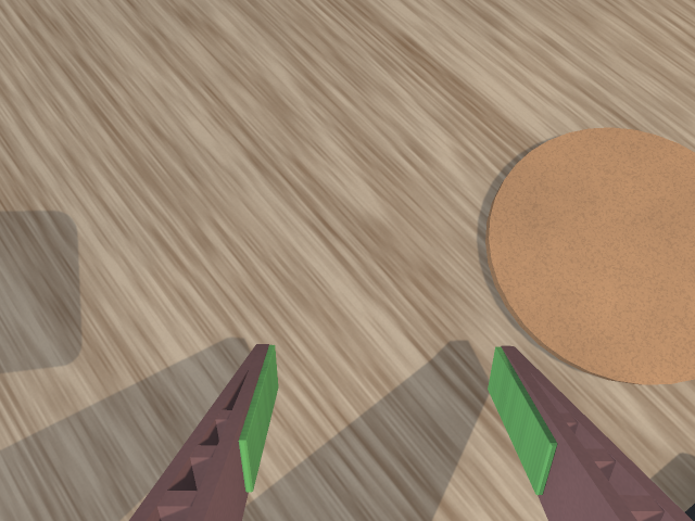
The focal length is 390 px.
Q: What's the depth to the coaster at (602, 253)?
(1) 19.6cm
(2) 12.6cm
(3) 30.5cm
(4) 8.1cm
A: (2) 12.6cm
Q: At what distance from the camera does the spot at pixel (454, 22) appear?
(1) 15.9cm
(2) 3.9cm
(3) 1.9cm
(4) 7.9cm
A: (1) 15.9cm
Q: Depth estimate for the spot at pixel (166, 253), please.
(1) 25.5cm
(2) 7.6cm
(3) 13.9cm
A: (3) 13.9cm
Q: Please determine whether the spot at pixel (453, 371) is closer to the camera than the spot at pixel (110, 136).
(1) Yes
(2) No
A: (1) Yes
Q: Estimate how far the spot at pixel (454, 22) lies from the coaster at (602, 253) in the physical scene.
(1) 10.6cm
(2) 7.2cm
A: (1) 10.6cm
Q: the depth at the spot at pixel (70, 294)?
(1) 13.7cm
(2) 19.9cm
A: (1) 13.7cm
Q: Depth of the spot at pixel (655, 193) from the viewer?
(1) 13.0cm
(2) 43.7cm
(3) 23.9cm
A: (1) 13.0cm
